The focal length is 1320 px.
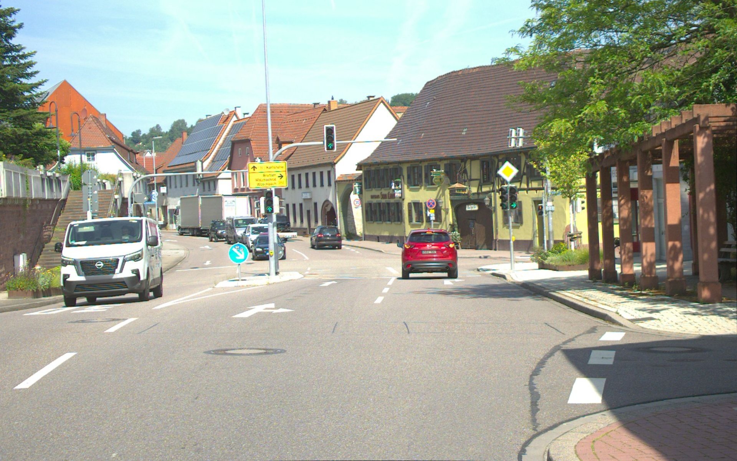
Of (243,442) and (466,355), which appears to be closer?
(243,442)

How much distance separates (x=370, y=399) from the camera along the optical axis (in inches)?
410

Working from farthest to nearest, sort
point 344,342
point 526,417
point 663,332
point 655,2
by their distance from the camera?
1. point 655,2
2. point 663,332
3. point 344,342
4. point 526,417

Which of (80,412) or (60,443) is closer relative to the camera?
(60,443)

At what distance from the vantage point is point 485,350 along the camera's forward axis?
14.1 m

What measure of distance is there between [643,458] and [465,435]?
62.9 inches

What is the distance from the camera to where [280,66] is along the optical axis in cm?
5361

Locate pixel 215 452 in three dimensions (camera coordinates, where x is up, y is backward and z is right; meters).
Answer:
(-1.41, -8.24, -0.94)

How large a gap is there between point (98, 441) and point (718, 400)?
4646 mm

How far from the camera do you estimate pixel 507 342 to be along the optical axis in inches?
598

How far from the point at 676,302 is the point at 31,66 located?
189 feet

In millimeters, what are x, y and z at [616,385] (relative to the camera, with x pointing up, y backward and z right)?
(-1341, -11104, 2114)

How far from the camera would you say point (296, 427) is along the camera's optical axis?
29.7 ft

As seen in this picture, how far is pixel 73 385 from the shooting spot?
11443 mm

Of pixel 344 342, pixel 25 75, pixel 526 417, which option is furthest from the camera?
pixel 25 75

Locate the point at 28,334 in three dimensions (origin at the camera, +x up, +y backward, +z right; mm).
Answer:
(-1397, -17121, -4393)

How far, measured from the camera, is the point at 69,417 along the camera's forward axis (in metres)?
9.49

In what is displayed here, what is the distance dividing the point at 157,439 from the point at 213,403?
157 cm

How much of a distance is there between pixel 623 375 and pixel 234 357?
164 inches

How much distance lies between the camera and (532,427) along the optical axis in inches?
355

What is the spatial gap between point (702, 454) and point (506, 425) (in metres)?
1.90

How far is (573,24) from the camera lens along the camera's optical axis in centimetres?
2647

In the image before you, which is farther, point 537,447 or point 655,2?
point 655,2
